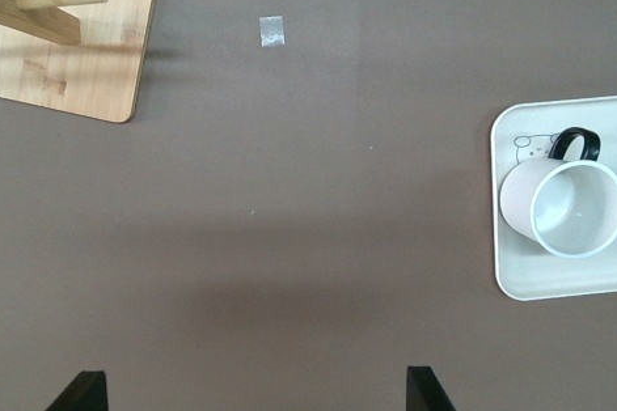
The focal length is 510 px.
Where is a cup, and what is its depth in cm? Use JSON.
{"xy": [569, 206], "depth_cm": 56.5}
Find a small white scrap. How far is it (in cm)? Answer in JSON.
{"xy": [271, 32], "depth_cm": 53.0}
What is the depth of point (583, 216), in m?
0.543
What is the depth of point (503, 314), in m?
0.578
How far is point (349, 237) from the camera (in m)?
0.561
